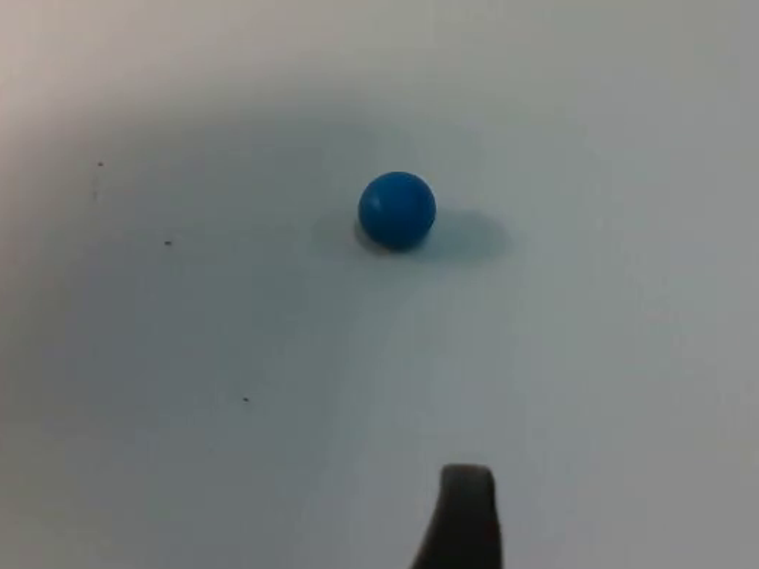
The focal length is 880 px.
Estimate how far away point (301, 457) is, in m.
0.429
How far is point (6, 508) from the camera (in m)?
0.410
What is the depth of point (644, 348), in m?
0.475
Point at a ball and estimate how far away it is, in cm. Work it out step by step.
Pixel: (394, 210)
Opposite edges: (396, 172), (396, 252)
Span in pixels = 252 - 172 = 80 px
Actual span: about 4.6 cm
Distance from the camera = focal length * actual span / span in pixels = 880 * 4.6 / 80 = 50.6 cm
